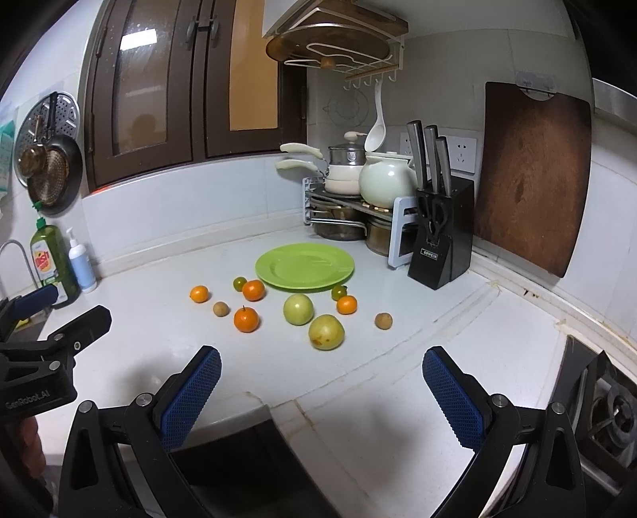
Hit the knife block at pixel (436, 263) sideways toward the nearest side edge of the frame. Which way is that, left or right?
right
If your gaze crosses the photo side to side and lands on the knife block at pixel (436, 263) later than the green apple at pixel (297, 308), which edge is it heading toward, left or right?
right
